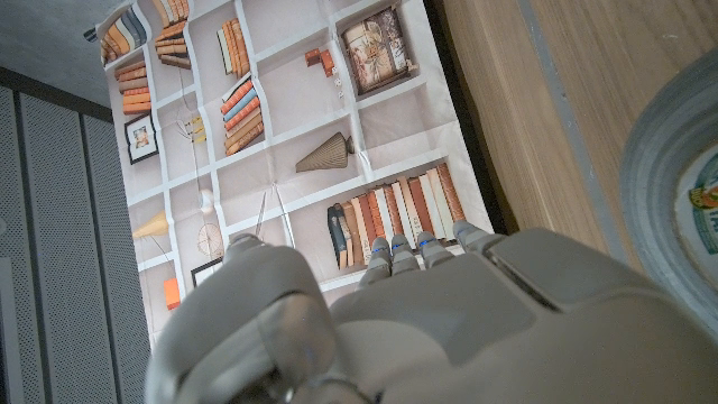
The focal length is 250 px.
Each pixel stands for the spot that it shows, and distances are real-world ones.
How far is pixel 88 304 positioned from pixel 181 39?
1.08 m

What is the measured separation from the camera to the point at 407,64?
0.50 metres

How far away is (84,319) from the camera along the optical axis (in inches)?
39.68

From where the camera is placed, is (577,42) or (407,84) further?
(407,84)

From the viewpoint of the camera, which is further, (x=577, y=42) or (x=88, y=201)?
(x=88, y=201)

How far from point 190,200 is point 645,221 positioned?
0.73m

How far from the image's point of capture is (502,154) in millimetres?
420

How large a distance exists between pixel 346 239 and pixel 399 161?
0.584 ft

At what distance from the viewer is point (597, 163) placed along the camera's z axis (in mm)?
226

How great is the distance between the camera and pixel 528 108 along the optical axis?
307 millimetres

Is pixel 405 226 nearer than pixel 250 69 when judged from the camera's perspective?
Yes

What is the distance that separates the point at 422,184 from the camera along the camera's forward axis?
1.555 ft

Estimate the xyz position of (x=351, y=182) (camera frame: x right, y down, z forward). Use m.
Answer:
(-0.017, -0.060, 0.506)

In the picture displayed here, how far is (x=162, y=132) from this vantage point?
2.069ft

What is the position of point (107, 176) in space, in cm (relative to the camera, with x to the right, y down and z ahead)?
(-123.1, -16.9, 121.0)

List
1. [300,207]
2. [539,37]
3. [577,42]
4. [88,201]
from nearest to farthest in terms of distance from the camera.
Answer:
[577,42] → [539,37] → [300,207] → [88,201]

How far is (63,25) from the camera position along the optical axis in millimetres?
906

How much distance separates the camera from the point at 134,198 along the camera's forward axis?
634 millimetres

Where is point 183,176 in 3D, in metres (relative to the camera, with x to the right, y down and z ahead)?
(-0.430, -0.084, 0.605)

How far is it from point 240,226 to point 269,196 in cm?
9.3

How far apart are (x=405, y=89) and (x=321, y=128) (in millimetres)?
189

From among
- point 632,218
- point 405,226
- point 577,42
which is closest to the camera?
point 632,218

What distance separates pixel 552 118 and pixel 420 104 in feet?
0.83
